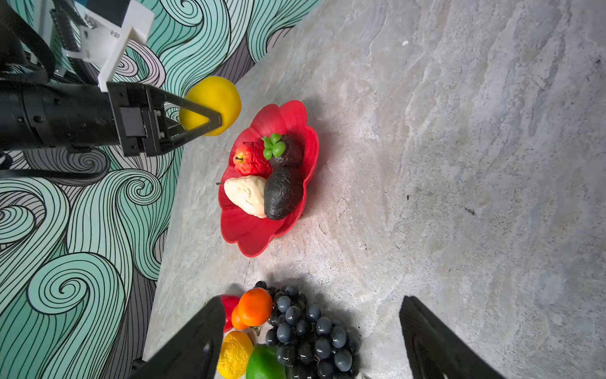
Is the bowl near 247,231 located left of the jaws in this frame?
Yes
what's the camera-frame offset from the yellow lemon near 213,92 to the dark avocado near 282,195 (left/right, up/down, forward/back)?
Right by 80 mm, then down by 121 mm, then forward by 48 mm
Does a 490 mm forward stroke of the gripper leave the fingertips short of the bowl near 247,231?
No
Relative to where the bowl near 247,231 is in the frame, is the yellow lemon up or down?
Up
